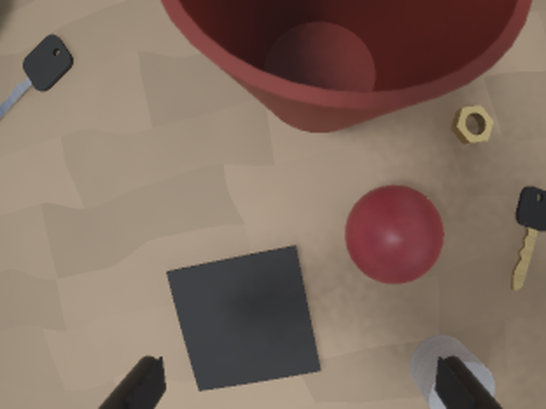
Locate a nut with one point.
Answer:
(478,117)

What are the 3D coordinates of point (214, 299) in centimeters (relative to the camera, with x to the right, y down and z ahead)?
(-2.6, 4.2, 18.8)

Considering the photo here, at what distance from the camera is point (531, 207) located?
0.18m

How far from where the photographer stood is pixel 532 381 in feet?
0.60

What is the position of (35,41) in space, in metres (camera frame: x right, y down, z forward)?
(-0.123, -0.089, 0.193)

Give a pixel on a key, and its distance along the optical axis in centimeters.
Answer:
(534,222), 17.9 centimeters

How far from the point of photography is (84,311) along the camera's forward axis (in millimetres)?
196

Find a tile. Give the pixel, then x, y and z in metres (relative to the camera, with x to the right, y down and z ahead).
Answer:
(245,318), at (-0.012, 0.051, 0.188)

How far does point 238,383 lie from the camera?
0.619 ft

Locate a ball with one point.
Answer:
(394, 235)

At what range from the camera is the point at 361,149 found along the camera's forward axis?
18.6cm

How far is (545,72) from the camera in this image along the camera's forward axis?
0.18 meters

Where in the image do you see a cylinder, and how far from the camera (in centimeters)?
(427, 366), 16.5 centimeters

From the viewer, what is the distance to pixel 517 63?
181 millimetres

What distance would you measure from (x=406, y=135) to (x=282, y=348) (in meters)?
0.11

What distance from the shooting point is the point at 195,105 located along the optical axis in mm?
190
